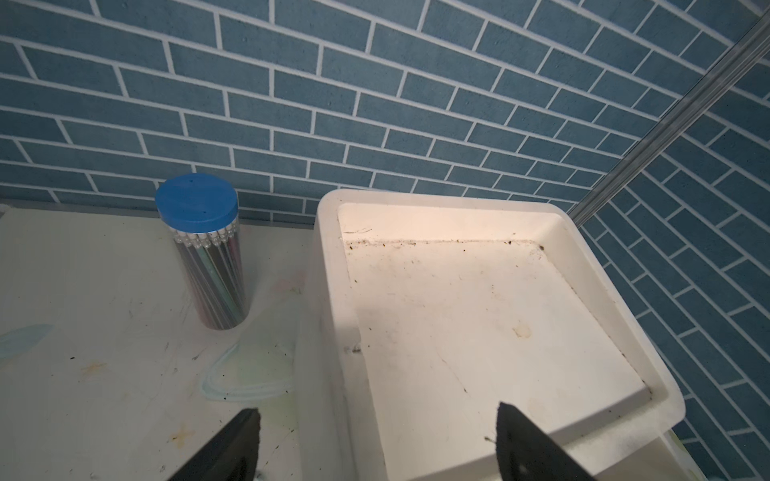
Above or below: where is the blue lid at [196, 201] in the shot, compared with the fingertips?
above
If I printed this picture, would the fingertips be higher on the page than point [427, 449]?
yes
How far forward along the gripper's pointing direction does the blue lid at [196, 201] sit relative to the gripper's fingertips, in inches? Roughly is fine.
7 in
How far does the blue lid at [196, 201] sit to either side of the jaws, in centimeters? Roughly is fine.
17 cm to the left
